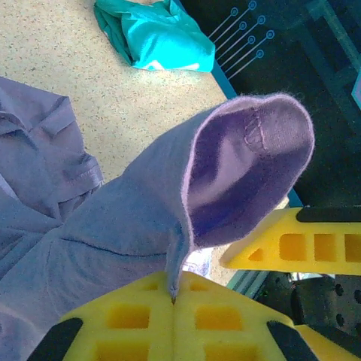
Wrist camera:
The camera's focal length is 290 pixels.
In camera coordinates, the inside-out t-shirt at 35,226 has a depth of 26 cm.
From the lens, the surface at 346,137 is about 61 cm away.
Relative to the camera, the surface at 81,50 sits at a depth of 45 cm.
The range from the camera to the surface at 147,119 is 49 cm.
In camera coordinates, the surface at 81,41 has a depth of 46 cm.
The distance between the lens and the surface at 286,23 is 60 cm.
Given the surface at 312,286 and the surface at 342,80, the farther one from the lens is the surface at 342,80.
